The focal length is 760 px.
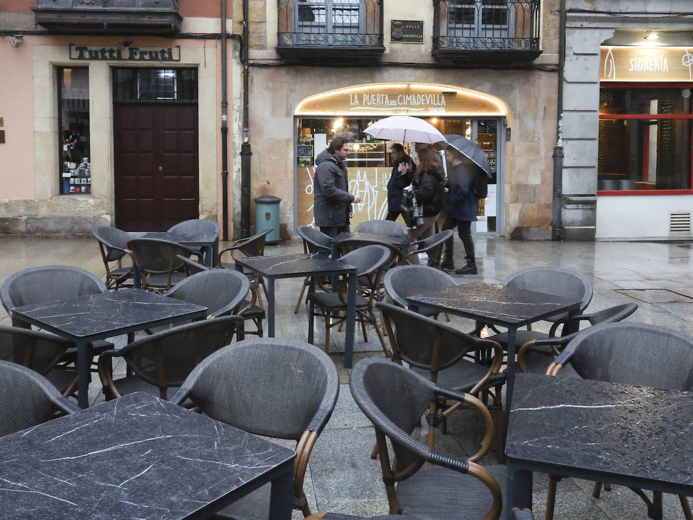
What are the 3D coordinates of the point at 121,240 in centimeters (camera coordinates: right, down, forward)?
(-235, -21, 795)

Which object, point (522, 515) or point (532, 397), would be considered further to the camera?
point (532, 397)

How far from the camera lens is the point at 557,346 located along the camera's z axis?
4.50m

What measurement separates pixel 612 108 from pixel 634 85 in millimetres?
689

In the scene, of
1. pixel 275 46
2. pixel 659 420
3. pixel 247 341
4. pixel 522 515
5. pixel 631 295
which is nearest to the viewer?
pixel 522 515

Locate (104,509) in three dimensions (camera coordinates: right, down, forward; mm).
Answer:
(-588, 605, 1848)

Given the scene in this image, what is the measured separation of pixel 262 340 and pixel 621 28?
14.1 m

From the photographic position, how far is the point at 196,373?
2909 millimetres

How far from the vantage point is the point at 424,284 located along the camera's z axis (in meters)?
4.97

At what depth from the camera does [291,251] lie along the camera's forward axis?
1294cm

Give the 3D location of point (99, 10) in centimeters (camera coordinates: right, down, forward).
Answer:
(-432, -437, 1334)

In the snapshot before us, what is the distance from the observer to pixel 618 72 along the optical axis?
15.2 meters

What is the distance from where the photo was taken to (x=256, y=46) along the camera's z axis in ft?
46.8

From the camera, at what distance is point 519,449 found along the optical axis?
7.38ft

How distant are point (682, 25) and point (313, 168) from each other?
794 cm

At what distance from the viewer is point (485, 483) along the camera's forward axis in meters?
2.43

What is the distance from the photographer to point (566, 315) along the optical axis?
4.87 meters

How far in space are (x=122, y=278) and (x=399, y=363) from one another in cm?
425

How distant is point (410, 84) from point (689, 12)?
19.0ft

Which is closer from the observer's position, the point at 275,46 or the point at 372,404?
the point at 372,404

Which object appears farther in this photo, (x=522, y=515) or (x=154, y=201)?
(x=154, y=201)

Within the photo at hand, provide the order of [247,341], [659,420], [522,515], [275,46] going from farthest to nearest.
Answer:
[275,46]
[247,341]
[659,420]
[522,515]

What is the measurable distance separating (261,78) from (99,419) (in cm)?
1256
